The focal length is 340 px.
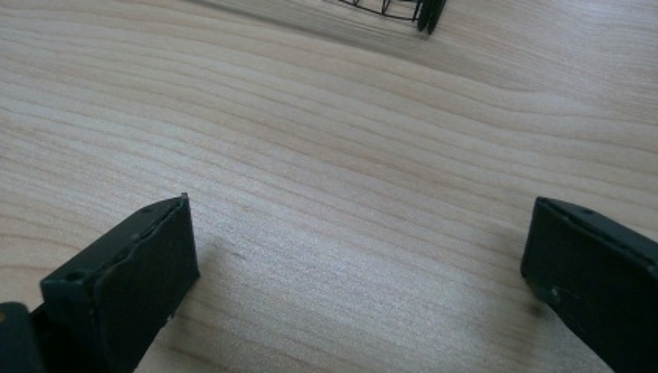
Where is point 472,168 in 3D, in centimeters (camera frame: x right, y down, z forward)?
(5.1, -0.6, 11.9)

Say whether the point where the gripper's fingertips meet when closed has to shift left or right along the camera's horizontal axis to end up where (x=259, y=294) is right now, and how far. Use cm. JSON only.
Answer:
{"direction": "left", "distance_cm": 2.9}

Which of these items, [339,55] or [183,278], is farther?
[339,55]

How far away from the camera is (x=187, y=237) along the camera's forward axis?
8.0cm

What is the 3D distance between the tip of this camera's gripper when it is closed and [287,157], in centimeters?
2.9

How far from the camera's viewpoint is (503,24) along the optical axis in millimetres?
152

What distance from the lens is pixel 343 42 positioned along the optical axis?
143 millimetres

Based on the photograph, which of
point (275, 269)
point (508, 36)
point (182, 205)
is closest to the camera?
point (182, 205)

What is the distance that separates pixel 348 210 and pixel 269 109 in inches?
1.96

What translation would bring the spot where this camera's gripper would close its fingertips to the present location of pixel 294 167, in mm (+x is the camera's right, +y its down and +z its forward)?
(-21, -13, 5)

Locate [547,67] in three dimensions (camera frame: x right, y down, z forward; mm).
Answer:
(92, -50, 141)

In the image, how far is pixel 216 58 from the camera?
0.137m

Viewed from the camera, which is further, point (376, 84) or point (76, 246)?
point (376, 84)

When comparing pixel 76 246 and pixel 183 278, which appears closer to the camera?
pixel 183 278

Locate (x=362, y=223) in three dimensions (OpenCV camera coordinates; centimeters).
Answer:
(1.1, 1.2, 10.9)

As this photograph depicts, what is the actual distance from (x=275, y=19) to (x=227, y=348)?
13.0cm

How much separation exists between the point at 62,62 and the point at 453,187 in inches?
6.24

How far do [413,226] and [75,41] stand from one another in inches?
6.08

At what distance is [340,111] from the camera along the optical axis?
128 millimetres

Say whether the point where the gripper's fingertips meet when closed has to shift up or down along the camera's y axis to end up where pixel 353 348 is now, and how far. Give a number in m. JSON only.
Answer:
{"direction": "down", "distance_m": 0.038}

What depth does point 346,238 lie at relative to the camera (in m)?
0.107

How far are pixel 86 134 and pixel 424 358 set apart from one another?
0.134 meters

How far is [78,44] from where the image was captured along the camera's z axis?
0.455ft

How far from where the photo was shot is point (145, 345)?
0.219 feet

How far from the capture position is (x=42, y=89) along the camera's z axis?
0.128m

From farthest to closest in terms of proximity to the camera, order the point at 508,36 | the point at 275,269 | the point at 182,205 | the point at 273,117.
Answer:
1. the point at 508,36
2. the point at 273,117
3. the point at 275,269
4. the point at 182,205

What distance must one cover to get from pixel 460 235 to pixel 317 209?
1.83 inches
